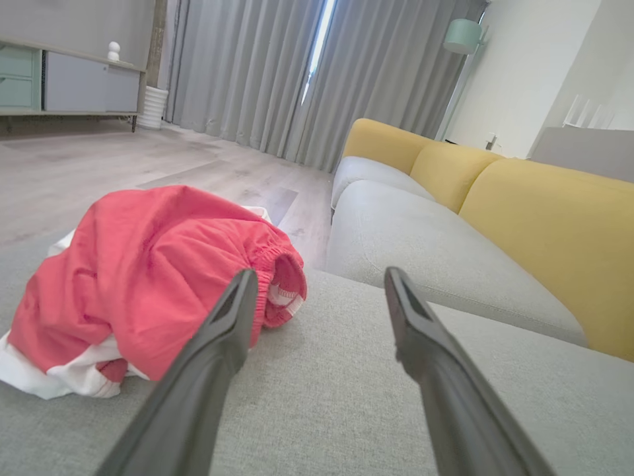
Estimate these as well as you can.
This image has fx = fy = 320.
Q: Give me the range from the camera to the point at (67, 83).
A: about 1.9 m
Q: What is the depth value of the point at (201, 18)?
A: about 3.4 m
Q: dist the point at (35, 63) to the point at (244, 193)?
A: about 1.3 m
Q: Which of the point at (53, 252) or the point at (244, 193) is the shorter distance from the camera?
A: the point at (53, 252)
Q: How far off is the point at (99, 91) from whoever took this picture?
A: about 2.2 m
